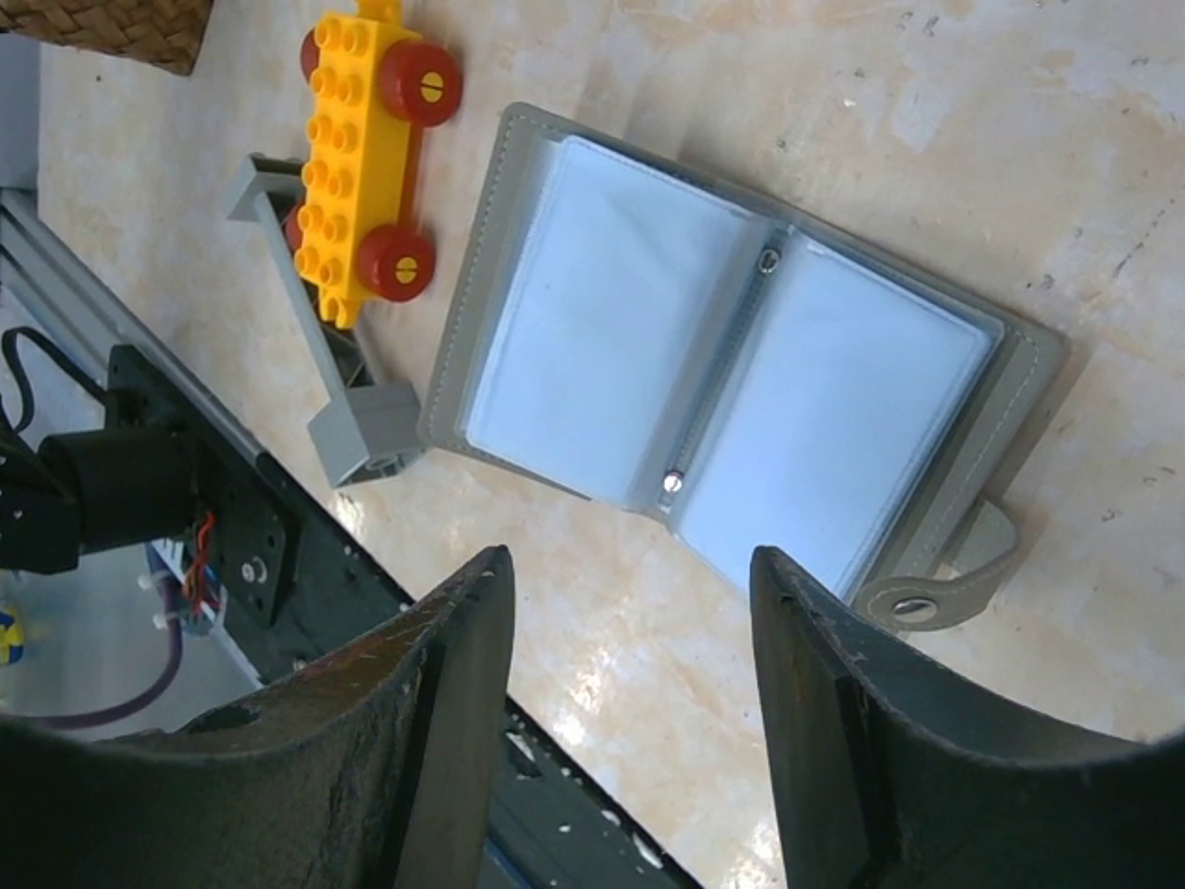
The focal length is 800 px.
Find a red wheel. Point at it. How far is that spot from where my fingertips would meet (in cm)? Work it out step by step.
Where the fingertips would meet: at (632, 560), depth ≈ 14.9 cm
Red wheel: at (415, 75), depth ≈ 27.0 cm
Forward = object depth − fingertip depth = 27.0 − 14.9 = 12.1 cm
Right of the fingertips ≈ -7.7 cm
Down from the fingertips ≈ -14.7 cm
Distance = √(forward² + right² + down²) = √(12.1² + (-7.7)² + (-14.7)²) = 20.5 cm
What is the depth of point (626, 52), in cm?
24.0
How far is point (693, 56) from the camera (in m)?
0.228
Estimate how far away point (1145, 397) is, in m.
0.175
